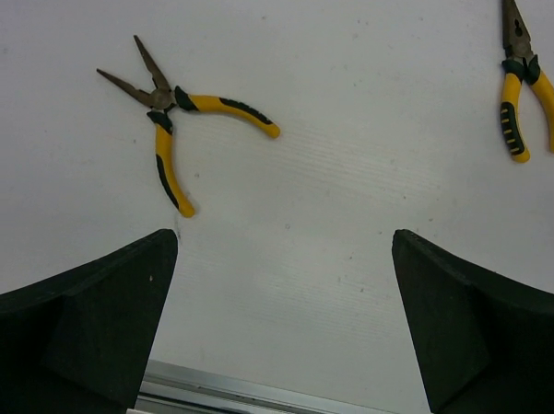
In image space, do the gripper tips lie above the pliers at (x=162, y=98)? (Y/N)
N.
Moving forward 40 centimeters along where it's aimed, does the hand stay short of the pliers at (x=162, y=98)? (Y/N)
N.
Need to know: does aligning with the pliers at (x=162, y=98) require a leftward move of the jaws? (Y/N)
Y.
